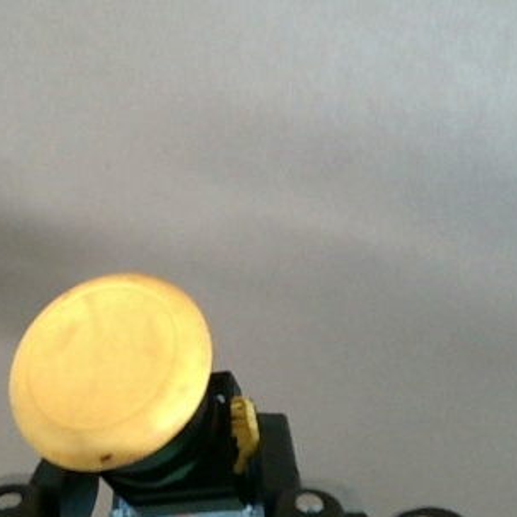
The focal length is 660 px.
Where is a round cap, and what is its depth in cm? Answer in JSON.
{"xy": [111, 367], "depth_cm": 11.4}
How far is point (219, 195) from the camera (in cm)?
27.2
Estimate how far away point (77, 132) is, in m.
0.255
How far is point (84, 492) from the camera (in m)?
0.146
